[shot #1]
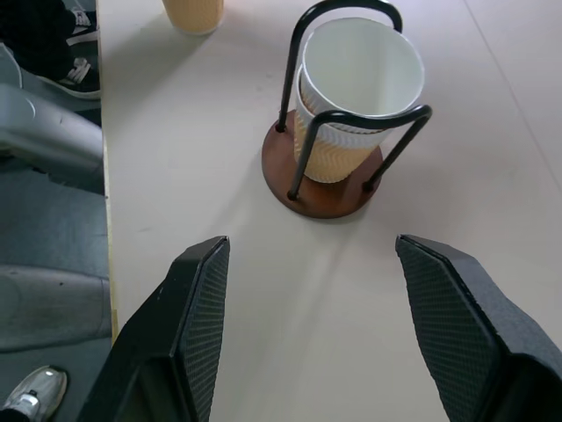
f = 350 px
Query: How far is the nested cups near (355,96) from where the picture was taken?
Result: 25.2 centimeters
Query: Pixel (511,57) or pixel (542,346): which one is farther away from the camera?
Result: pixel (511,57)
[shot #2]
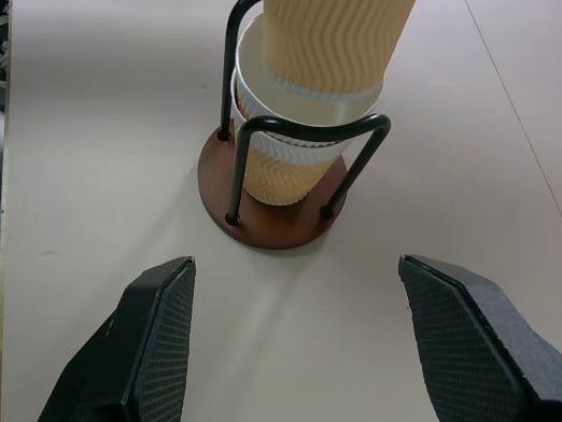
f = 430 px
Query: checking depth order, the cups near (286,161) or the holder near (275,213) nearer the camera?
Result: the cups
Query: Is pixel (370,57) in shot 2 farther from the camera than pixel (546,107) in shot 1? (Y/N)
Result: N
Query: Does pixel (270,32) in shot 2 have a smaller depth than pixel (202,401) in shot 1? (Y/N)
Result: N
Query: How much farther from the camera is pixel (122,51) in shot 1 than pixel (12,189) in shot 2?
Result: 5.6 centimeters
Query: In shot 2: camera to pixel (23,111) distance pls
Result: 29.1 centimeters
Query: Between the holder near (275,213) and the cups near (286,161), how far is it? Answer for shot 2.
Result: 7.7 centimeters
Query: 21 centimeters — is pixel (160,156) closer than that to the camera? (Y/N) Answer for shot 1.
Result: N
